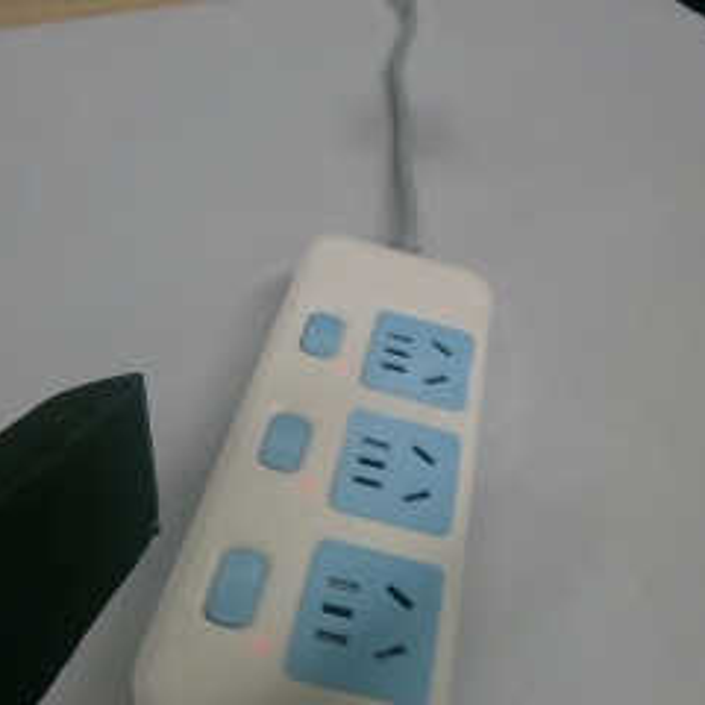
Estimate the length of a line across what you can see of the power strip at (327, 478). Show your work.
True size: about 7.2 cm
Opposite edges: (215, 466), (469, 495)
Size in the image = sqrt((469 - 215)^2 + (495 - 466)^2) = 256 px
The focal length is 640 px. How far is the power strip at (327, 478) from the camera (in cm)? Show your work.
Depth = focal length * true size / size in the image = 640 * 7.2 / 256 = 18.0 cm
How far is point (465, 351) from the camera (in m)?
0.218
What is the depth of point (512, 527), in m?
0.214
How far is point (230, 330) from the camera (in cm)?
23.7
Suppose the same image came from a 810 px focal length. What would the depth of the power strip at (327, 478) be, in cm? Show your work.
Depth = focal length * true size / size in the image = 810 * 7.2 / 256 = 22.8 cm
